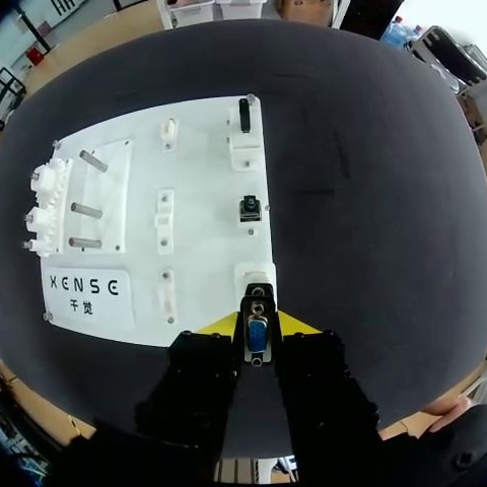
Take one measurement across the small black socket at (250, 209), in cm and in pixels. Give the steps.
Physical size: about 2.0 cm
Opposite edges: (249, 195), (251, 220)
Size in pixels = sqrt((251 - 249)^2 + (220 - 195)^2) = 25 px
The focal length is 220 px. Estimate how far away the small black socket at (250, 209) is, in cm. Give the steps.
Distance from the camera = focal length * physical size / size in pixels = 220 * 2.0 / 25 = 17.6 cm
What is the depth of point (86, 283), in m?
0.16
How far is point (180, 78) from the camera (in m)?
0.20
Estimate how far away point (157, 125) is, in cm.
18.6
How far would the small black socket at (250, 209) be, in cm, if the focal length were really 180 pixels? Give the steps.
Distance from the camera = focal length * physical size / size in pixels = 180 * 2.0 / 25 = 14.4 cm
